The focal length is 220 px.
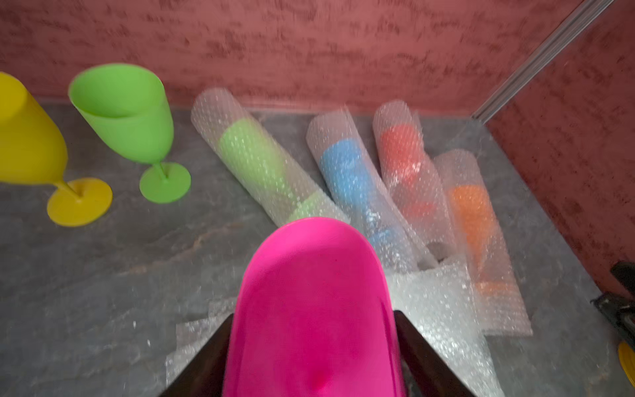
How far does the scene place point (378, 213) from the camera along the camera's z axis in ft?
1.143

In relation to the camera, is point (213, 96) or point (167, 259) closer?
point (167, 259)

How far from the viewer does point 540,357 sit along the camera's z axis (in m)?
0.380

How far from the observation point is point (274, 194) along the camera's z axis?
1.083ft

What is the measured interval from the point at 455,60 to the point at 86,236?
78.4 centimetres

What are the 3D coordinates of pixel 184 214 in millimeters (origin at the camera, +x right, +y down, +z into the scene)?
(-209, 26, 357)

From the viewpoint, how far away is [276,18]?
15.10 inches

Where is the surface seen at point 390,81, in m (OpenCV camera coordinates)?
(0.185, -0.265, 0.549)

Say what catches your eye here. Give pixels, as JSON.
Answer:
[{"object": "pink wine glass", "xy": [316, 310]}]

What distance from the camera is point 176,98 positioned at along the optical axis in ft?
1.542

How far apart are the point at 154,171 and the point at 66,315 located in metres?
0.207

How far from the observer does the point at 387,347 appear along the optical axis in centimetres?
7.6

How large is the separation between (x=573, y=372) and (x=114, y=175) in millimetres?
831

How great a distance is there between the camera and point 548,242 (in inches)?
20.43

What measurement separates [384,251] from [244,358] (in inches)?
11.28

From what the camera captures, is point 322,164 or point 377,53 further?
point 377,53

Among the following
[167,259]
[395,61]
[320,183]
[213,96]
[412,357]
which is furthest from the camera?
[395,61]

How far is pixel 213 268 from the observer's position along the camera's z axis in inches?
12.98
